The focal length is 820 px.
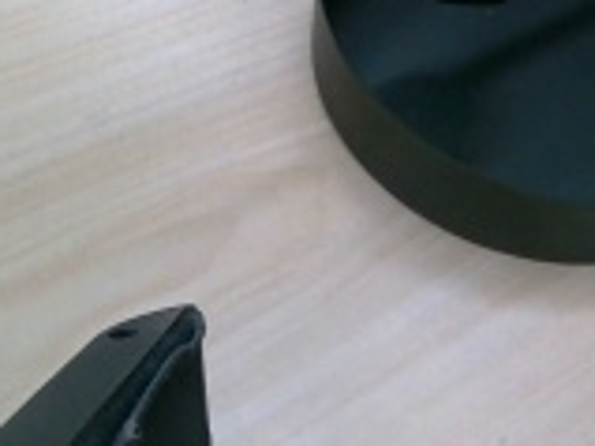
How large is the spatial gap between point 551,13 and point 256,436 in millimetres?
171

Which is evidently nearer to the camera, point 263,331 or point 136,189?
point 263,331

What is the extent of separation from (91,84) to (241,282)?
0.078 meters

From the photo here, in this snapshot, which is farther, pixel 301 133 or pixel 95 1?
pixel 95 1

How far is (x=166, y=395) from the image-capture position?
88 mm

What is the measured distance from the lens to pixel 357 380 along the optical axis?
0.203 meters

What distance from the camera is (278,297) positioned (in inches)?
8.45

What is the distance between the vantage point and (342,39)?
25.9cm

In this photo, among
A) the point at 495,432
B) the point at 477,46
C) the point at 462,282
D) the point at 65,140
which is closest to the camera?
the point at 495,432

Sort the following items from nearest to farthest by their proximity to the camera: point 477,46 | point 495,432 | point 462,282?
point 495,432 < point 462,282 < point 477,46

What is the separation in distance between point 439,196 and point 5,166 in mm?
117

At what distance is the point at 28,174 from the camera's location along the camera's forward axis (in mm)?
233

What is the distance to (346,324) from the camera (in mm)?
211

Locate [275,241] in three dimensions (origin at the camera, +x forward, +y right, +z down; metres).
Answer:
(0.223, -0.005, 0.005)

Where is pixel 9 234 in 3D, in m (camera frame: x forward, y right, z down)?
(0.223, -0.073, 0.004)

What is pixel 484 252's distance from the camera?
0.223 m

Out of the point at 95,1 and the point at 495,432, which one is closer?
the point at 495,432

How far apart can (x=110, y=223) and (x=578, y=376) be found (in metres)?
0.130

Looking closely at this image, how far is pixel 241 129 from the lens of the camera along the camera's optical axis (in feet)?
0.796

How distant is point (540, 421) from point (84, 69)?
0.164 m

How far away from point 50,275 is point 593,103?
0.167m

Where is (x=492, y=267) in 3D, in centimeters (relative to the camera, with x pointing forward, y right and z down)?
(22.0, 5.4, 1.2)

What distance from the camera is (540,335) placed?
8.27 inches
